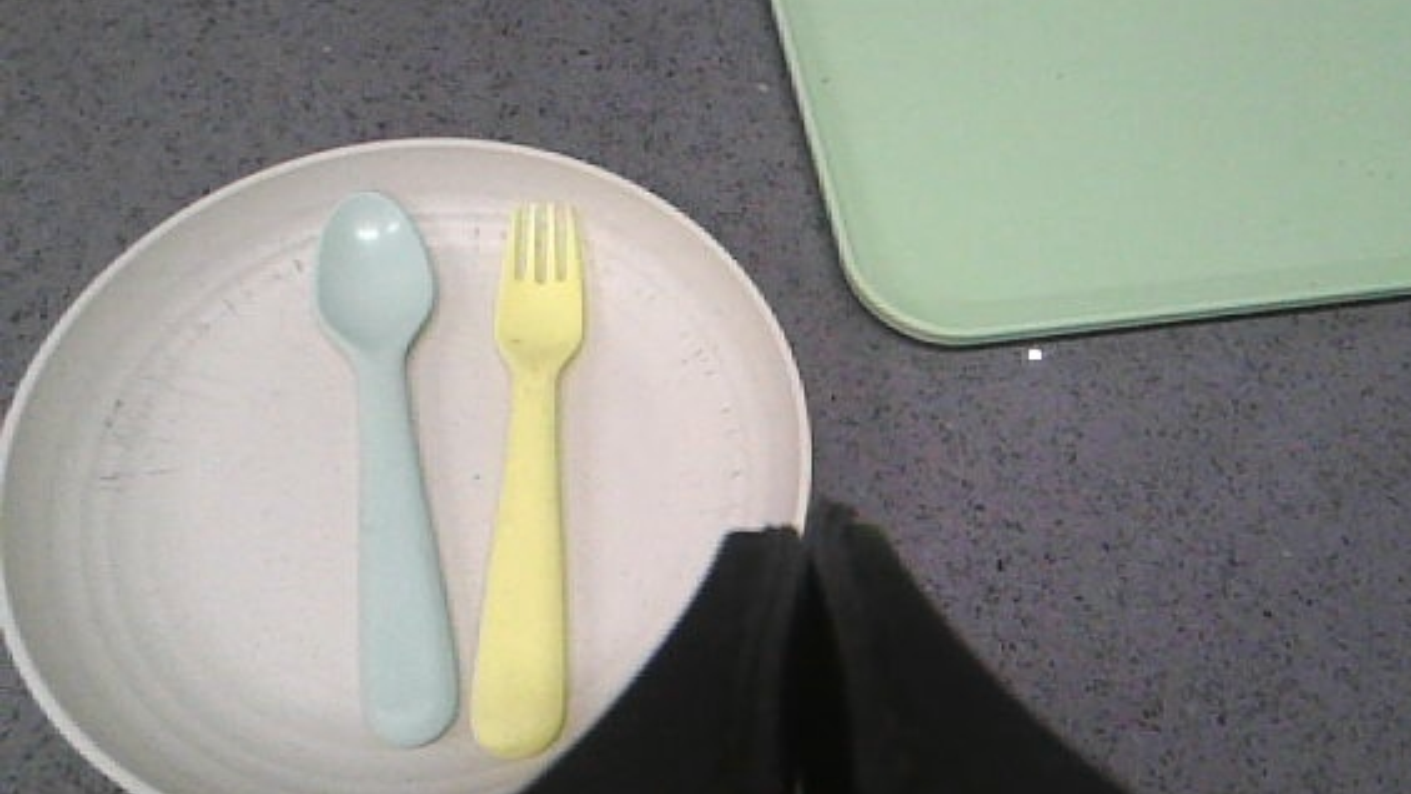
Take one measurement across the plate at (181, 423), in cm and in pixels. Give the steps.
Actual size ≈ 19.4 cm
Opposite edges: (86, 754), (655, 197)
Apparent size = √((655 - 86)² + (754 - 197)²) = 796 px
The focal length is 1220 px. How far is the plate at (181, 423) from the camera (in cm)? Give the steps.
Depth = focal length · actual size / apparent size = 1220 · 19.4 / 796 = 29.7 cm
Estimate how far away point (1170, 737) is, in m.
0.323
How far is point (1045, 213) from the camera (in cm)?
41.3
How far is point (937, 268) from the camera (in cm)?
39.5
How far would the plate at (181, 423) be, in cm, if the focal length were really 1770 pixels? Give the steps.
Depth = focal length · actual size / apparent size = 1770 · 19.4 / 796 = 43.1 cm
